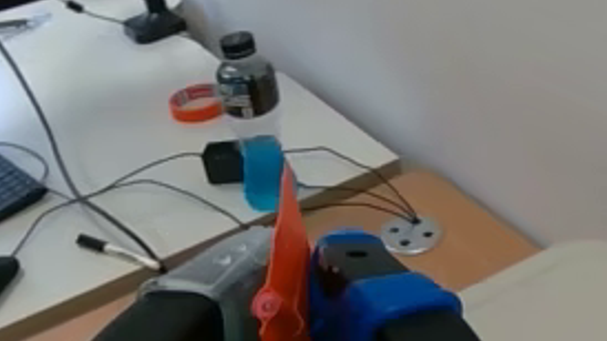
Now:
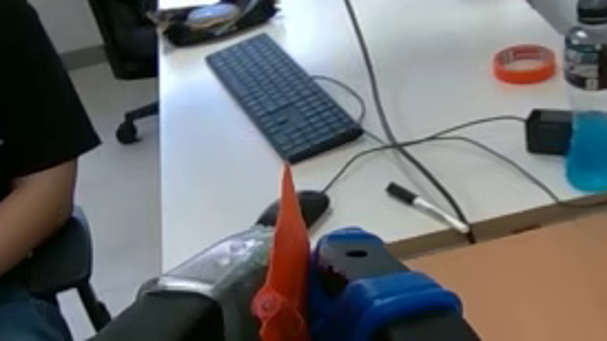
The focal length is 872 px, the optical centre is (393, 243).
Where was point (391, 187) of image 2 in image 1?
[80, 238]
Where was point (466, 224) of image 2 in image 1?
[157, 261]
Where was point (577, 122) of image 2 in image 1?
[244, 149]
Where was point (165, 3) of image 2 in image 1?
out of view
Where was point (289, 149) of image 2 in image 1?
out of view
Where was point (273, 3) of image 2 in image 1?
out of view
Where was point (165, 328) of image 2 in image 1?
on the gripper
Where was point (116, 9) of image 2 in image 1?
out of view
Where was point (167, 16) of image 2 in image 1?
out of view
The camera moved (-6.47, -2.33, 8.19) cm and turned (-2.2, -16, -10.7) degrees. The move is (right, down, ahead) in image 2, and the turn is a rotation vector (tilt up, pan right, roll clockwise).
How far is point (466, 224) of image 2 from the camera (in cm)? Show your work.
In image 1: (157, 261)
Lens distortion: small
With the camera's turn undone = (157, 261) rotated by (2.2, 16, 10.7) degrees = (408, 207)
Disparity in x = 408 - 466 = -58 px
Pixels from centre = 408 - 393 = 15 px
Depth = (focal length · move right - pixels from centre · move ahead) / disparity = (872 · (-6.47) - 15 · 8.19) / (-58) = (-5641.84 - 122.85) / (-58) = -5764.69 / (-58) = 99.4 cm
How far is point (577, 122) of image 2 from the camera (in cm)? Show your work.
In image 1: (244, 149)
Lens distortion: small
With the camera's turn undone = (244, 149) rotated by (2.2, 16, 10.7) degrees = (511, 112)
Disparity in x = 511 - 577 = -66 px
Pixels from centre = 511 - 393 = 118 px
Depth = (focal length · move right - pixels from centre · move ahead) / disparity = (872 · (-6.47) - 118 · 8.19) / (-66) = (-5641.84 - 966.42) / (-66) = -6608.26 / (-66) = 100.1 cm
